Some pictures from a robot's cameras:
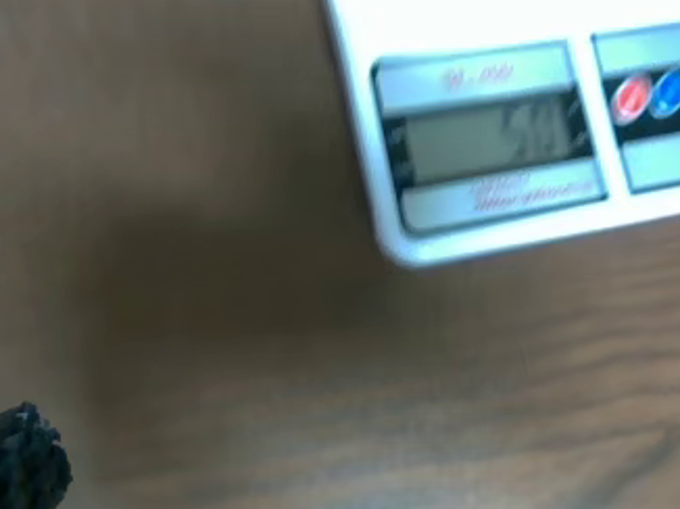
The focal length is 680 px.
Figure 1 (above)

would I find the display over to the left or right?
right

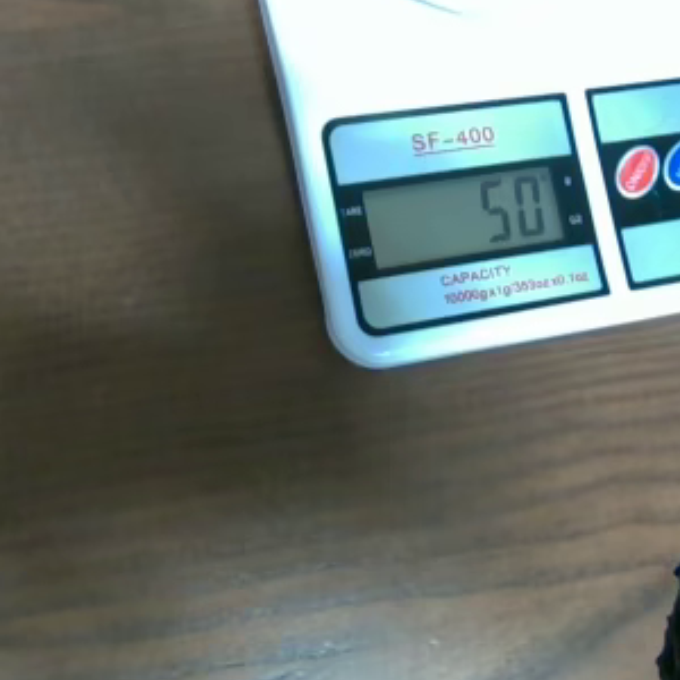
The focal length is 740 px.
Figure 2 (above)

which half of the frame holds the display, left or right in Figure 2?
right

